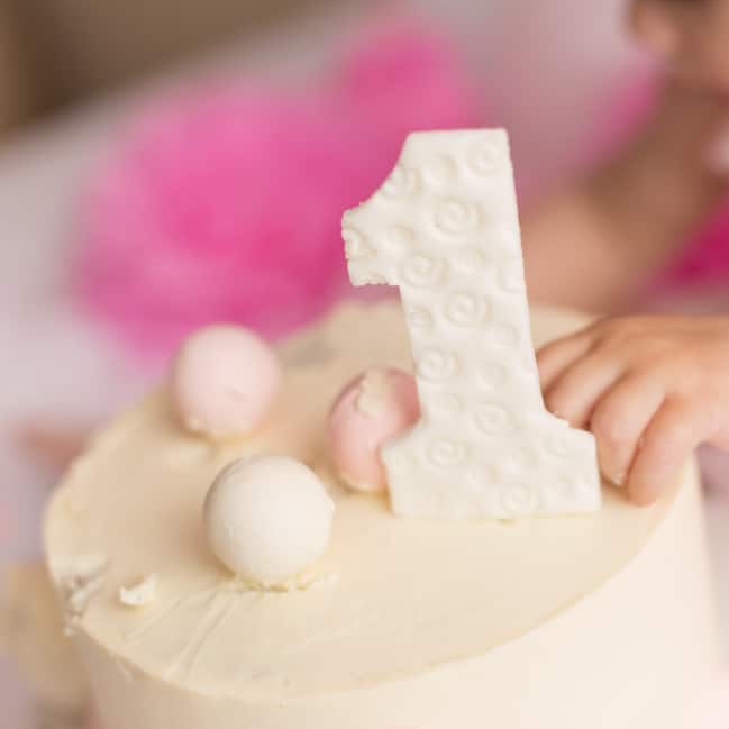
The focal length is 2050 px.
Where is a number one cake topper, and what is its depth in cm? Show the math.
Location: (468, 339)
Edge pixels: (421, 134), (506, 518)
Apparent span = √((506 - 421)² + (518 - 134)²) = 393 px
Real span ≈ 8.9 cm
Depth = focal length × real span / apparent span = 2050 × 8.9 / 393 = 46.4 cm
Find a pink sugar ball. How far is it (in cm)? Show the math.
Location: (370, 425)
Edge pixels: (345, 484), (392, 368)
Apparent span = √((392 - 345)² + (484 - 368)²) = 125 px
Real span ≈ 3.0 cm
Depth = focal length × real span / apparent span = 2050 × 3.0 / 125 = 49.2 cm
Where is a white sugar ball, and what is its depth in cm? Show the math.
Location: (269, 518)
Edge pixels: (207, 495), (329, 540)
Apparent span = √((329 - 207)² + (540 - 495)²) = 130 px
Real span ≈ 2.9 cm
Depth = focal length × real span / apparent span = 2050 × 2.9 / 130 = 45.7 cm
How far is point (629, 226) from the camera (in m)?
0.726
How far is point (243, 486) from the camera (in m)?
0.460
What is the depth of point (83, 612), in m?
0.481
